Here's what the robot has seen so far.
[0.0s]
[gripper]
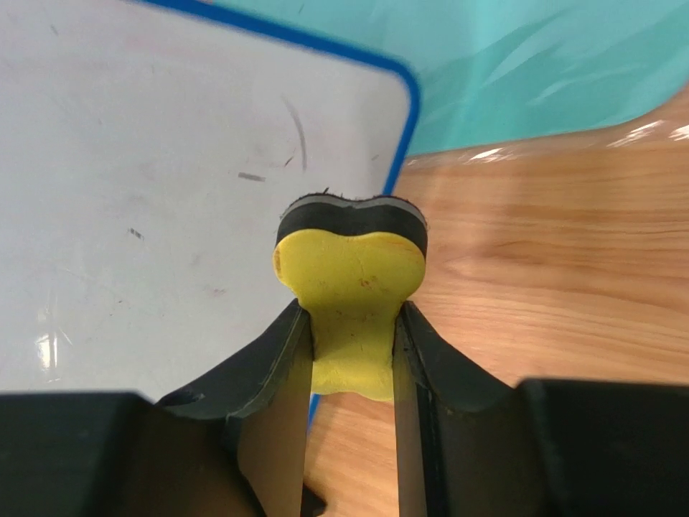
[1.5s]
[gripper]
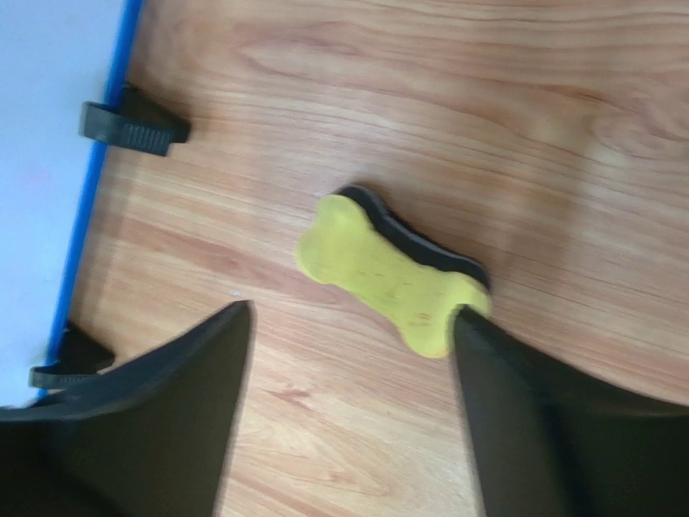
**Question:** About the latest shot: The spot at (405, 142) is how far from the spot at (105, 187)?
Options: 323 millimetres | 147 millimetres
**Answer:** 147 millimetres

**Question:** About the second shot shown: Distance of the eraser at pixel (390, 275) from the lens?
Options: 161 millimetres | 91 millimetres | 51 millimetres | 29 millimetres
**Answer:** 161 millimetres

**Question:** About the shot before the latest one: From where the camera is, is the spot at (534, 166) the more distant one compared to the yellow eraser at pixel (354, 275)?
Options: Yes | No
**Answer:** Yes

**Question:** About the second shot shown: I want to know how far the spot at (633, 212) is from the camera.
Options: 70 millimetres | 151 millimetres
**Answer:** 151 millimetres

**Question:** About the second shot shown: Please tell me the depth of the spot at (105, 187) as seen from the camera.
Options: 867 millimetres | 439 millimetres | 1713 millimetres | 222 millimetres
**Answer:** 222 millimetres

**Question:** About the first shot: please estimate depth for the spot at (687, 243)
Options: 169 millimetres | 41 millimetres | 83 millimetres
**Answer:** 169 millimetres

